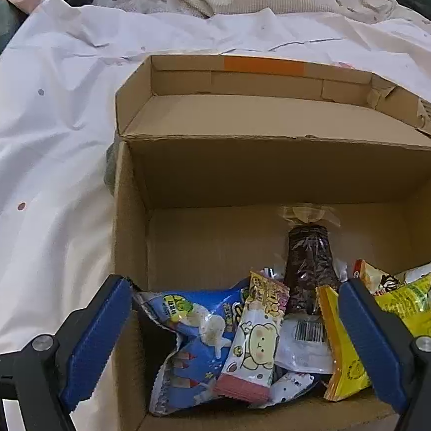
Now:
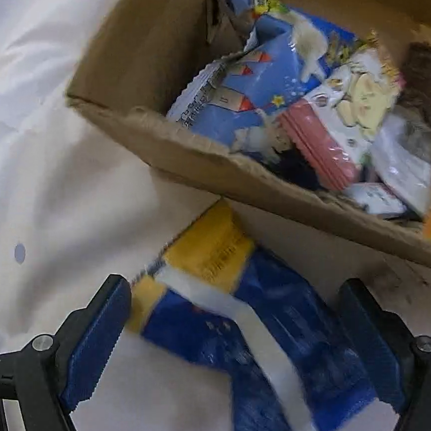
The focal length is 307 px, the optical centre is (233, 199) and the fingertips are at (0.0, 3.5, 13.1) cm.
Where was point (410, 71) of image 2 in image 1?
[292, 268]
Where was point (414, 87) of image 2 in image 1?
[297, 285]
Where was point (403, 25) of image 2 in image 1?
[279, 217]
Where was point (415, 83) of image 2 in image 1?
[297, 279]
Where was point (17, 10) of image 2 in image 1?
out of view
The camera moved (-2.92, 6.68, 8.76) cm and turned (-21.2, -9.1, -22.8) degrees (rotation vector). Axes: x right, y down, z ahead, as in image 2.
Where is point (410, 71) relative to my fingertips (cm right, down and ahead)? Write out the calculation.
Match in image 1: (292, 268)
Lens distortion: too large to triangulate
Estimated depth ≈ 15.3 cm
Right of the camera ≈ 10.8 cm
Down from the camera ≈ -7.8 cm
From the fingertips = (right, down, depth) − fingertips = (10.8, -7.8, 15.3) − (0.0, 3.5, 13.1) = (10.8, -11.3, 2.2) cm
Between the fingers? no
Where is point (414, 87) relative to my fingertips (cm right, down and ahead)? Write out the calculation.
Match in image 1: (297, 285)
Lens distortion: too large to triangulate
Estimated depth ≈ 14.2 cm
Right of the camera ≈ 10.1 cm
Down from the camera ≈ -6.3 cm
From the fingertips = (right, down, depth) − fingertips = (10.1, -6.3, 14.2) − (0.0, 3.5, 13.1) = (10.1, -9.8, 1.1) cm
Between the fingers? no
